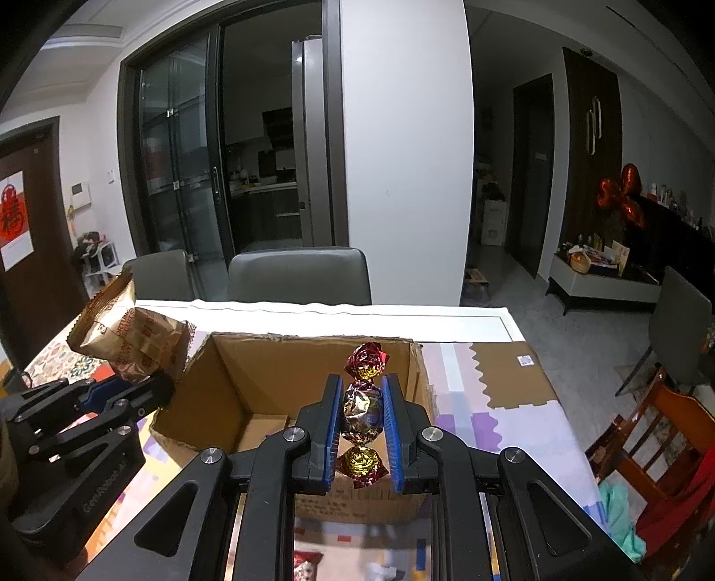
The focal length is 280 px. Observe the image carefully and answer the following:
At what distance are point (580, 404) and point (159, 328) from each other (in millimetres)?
1729

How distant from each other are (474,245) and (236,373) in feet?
11.302

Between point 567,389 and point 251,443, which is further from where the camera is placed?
point 567,389

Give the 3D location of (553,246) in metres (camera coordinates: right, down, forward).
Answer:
(1.735, -0.556, 2.012)

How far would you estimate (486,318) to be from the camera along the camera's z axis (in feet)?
1.879

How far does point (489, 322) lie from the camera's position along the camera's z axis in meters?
0.561

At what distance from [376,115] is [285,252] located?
32.97 inches

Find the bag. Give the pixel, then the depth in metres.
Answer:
(130,335), 0.114 metres

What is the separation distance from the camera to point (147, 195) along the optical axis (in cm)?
137.4

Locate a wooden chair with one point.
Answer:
[682, 411]

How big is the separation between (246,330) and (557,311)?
7.559 ft

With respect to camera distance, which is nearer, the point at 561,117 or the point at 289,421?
the point at 289,421

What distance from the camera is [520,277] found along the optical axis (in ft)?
8.024

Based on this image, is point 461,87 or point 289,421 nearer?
point 289,421

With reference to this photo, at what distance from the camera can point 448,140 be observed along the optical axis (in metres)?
1.040

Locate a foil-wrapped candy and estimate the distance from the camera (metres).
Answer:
(363, 407), 0.102 metres

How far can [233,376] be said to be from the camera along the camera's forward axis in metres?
0.318

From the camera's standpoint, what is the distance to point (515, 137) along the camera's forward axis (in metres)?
2.338

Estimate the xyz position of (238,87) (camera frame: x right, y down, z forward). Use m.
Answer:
(-1.605, -2.875, 2.459)

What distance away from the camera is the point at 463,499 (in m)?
0.048
